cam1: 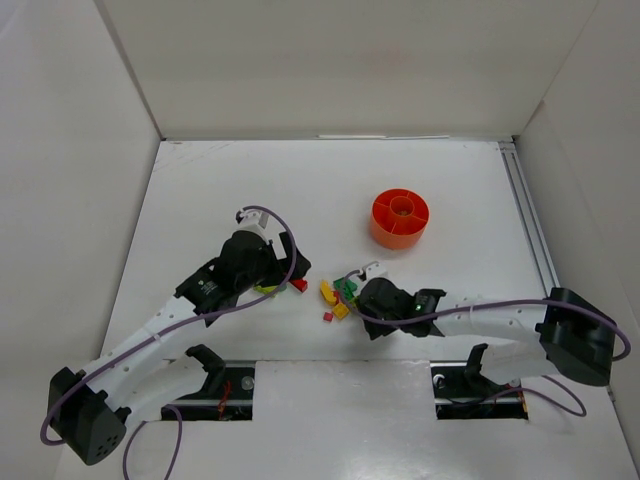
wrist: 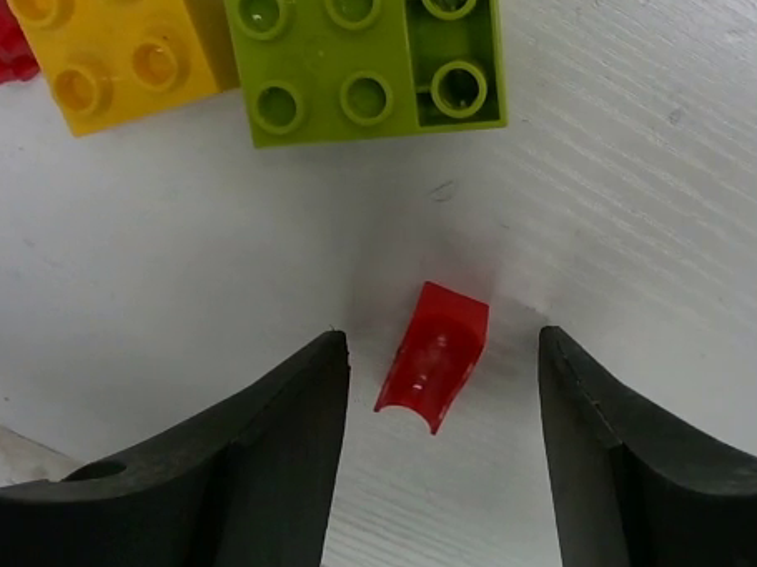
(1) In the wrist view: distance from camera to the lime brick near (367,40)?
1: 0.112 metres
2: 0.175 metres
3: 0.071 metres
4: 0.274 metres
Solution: 1: 0.112 metres
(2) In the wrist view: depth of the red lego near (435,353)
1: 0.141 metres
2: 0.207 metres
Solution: 1: 0.141 metres
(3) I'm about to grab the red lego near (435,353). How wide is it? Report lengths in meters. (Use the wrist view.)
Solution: 0.017 metres.
